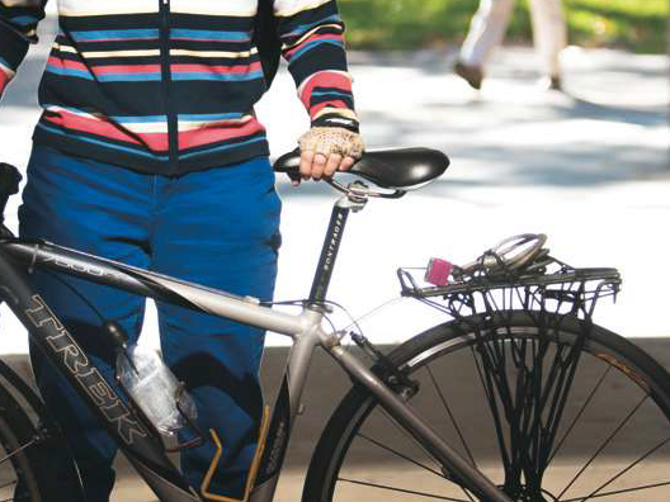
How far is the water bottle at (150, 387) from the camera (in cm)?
452.7
